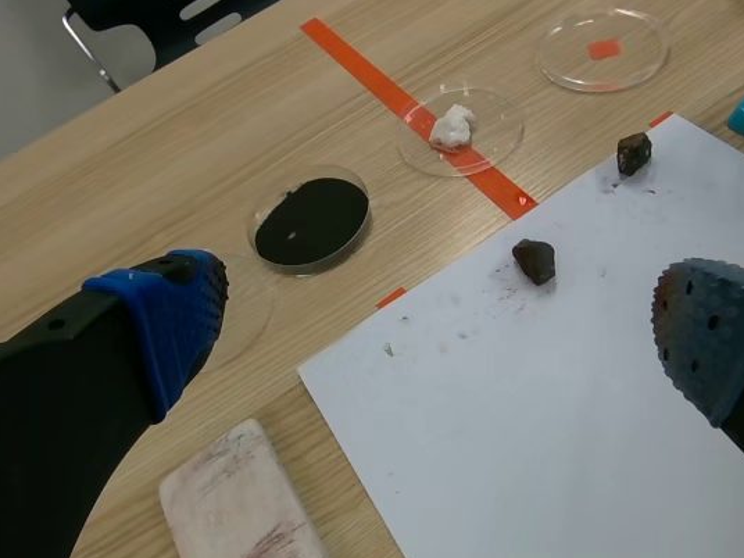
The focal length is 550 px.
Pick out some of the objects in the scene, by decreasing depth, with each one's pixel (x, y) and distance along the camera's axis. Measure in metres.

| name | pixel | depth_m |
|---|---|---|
| orange tape strip | [598, 50] | 0.393 |
| petri dish | [614, 49] | 0.391 |
| petri dish | [499, 133] | 0.370 |
| white mineral chunk | [453, 131] | 0.364 |
| petri dish | [313, 220] | 0.362 |
| black powder | [315, 220] | 0.361 |
| orange tape strip | [494, 185] | 0.346 |
| petri dish | [249, 306] | 0.337 |
| dark rock | [633, 151] | 0.314 |
| dark rock | [535, 258] | 0.291 |

